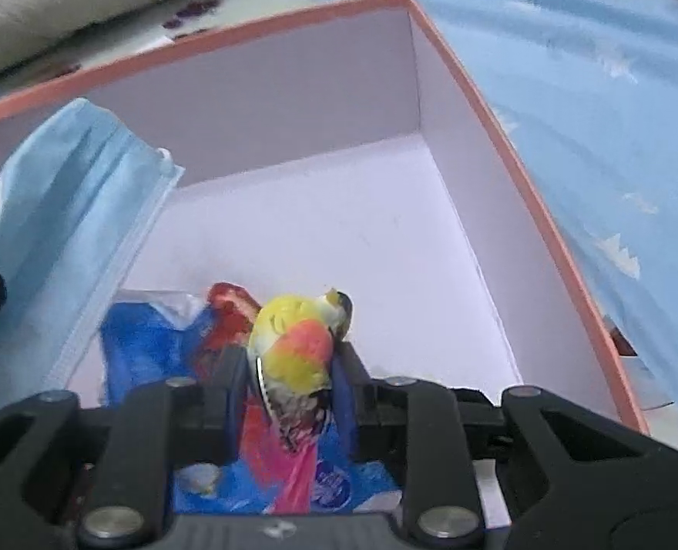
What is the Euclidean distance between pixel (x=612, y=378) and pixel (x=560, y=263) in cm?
4.8 cm
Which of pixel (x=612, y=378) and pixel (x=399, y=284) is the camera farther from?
pixel (x=399, y=284)
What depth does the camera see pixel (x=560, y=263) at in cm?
19.7 cm
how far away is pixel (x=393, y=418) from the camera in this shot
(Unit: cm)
9.7 cm
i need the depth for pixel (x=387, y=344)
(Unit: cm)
31.6 cm
